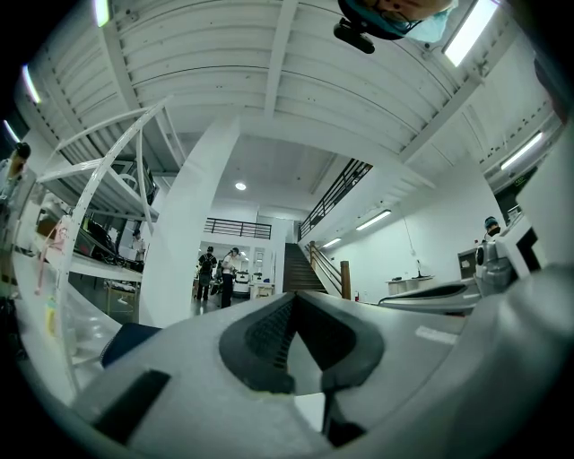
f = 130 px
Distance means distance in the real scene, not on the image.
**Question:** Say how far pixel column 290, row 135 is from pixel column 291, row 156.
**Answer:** ~428 cm

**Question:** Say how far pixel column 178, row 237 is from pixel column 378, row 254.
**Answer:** ~422 cm

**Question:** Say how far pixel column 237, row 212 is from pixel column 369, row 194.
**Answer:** ~635 cm

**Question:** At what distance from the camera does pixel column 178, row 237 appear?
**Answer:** ~65 cm

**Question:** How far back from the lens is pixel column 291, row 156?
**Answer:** ~526 cm

